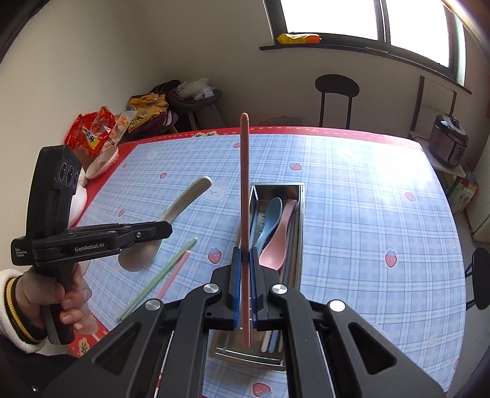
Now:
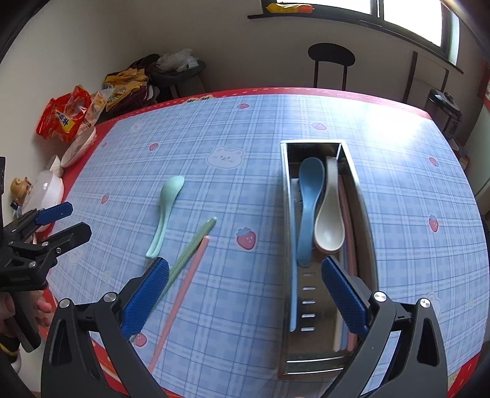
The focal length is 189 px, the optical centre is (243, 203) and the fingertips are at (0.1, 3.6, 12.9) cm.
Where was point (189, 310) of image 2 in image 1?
[167, 300]
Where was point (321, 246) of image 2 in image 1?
[261, 265]
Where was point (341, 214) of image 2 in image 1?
[287, 245]
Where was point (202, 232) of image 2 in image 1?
[185, 247]
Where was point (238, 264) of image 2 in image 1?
[206, 273]
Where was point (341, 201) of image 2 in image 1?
[292, 234]
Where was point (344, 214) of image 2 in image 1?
[291, 245]
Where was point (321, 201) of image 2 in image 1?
[272, 234]
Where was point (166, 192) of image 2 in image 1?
[167, 214]
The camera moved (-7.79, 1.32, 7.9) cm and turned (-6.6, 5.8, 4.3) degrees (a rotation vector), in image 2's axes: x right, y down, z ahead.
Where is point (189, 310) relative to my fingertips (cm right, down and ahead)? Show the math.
In image 1: (167, 300)
Lens distortion: too large to triangulate
Depth ≈ 19.5 cm
Right of the camera ≈ -6.5 cm
Down from the camera ≈ 12.8 cm
From the fingertips = (right, down, depth) - fingertips = (-6.5, 12.8, 19.5) - (0.1, 3.6, 12.9) = (-6.6, 9.2, 6.6) cm
Would the fingertips close on that exact spot? no
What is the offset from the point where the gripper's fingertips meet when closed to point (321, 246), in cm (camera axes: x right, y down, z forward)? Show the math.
In image 1: (261, 265)
Lens distortion: small
Without the rotation = (261, 265) rotated by (6.6, -5.8, -4.3) degrees = (245, 241)
Shift in x = 245 - 321 = -76 px
Pixels from centre = 245 - 243 = 2 px
Depth = (focal length × move right - pixels from centre × move ahead) / shift = (189 × (-7.79) - 2 × 7.9) / (-76) = (-1472.31 - 15.8) / (-76) = -1488.11 / (-76) = 19.6 cm
Right of the camera ≈ 8.8 cm
Down from the camera ≈ 4.8 cm
From the fingertips = (right, down, depth) - fingertips = (8.8, 4.8, 19.6) - (0.1, 3.6, 12.9) = (8.7, 1.2, 6.7) cm
Would the fingertips close on that exact spot? no
